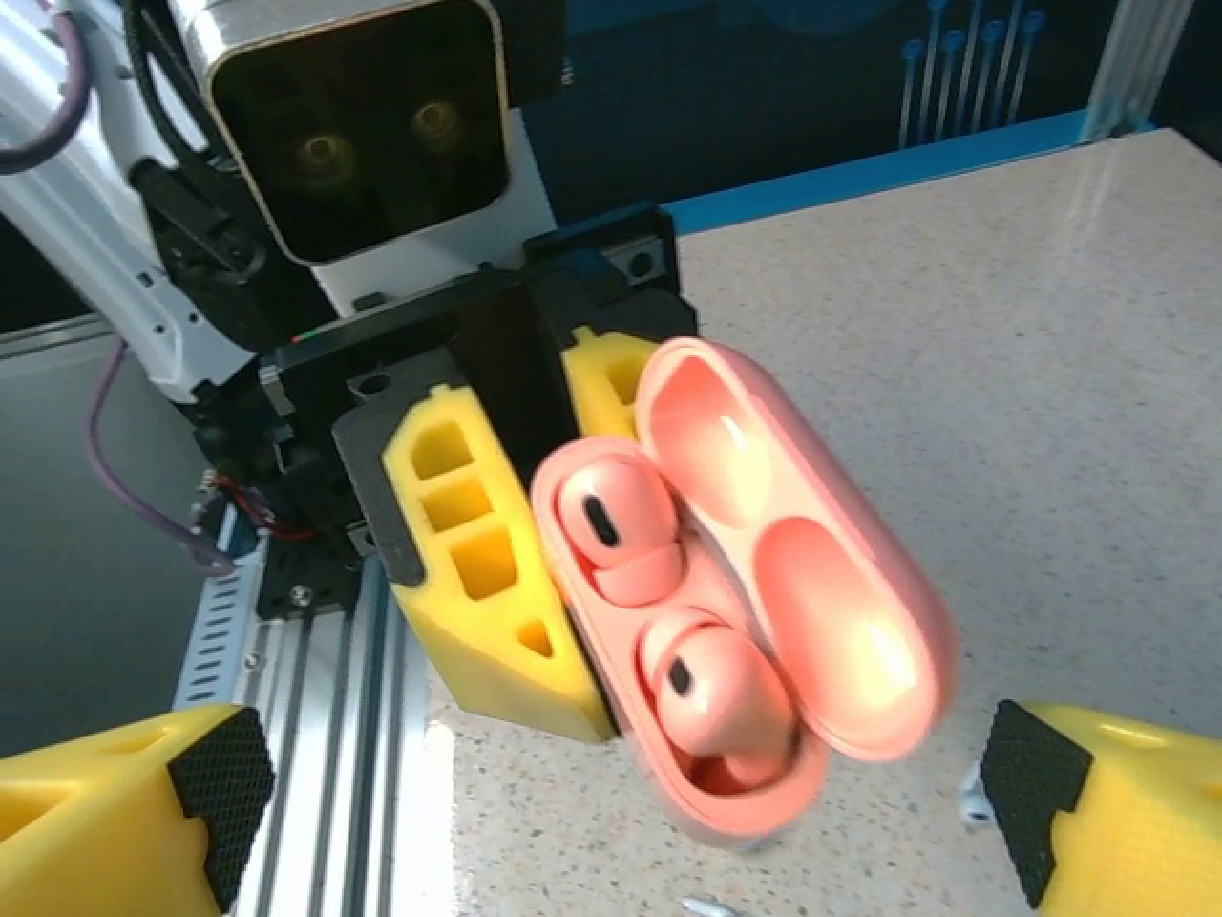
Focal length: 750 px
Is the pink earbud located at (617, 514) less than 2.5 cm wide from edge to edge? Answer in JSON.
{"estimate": true}

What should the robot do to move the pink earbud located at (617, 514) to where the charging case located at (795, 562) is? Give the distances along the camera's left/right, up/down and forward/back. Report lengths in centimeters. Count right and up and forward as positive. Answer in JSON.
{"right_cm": 2.2, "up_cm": -0.5, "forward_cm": -0.8}

